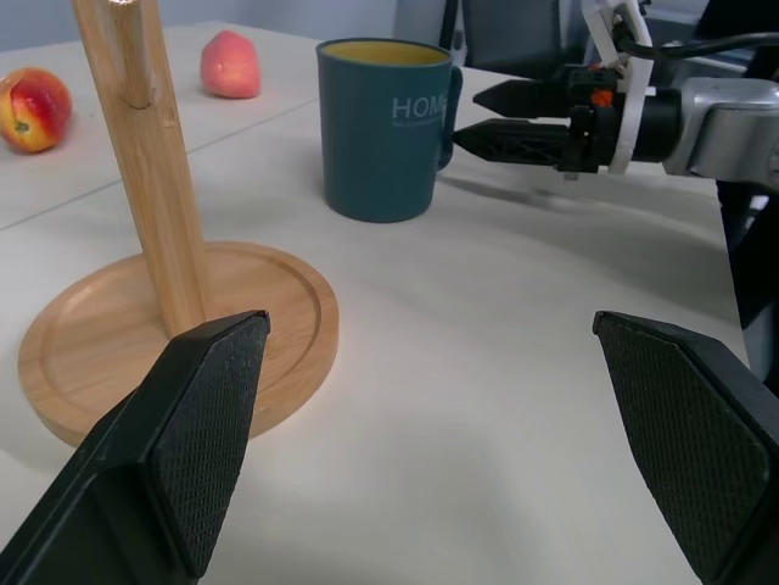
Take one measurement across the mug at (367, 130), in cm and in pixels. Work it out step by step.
True size ≈ 8.4 cm
Opposite edges: (321, 130), (452, 130)
Size in pixels = 452 - 321 = 131 px
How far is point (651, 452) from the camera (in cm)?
8.0
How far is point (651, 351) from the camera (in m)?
0.082
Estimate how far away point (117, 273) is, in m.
0.229
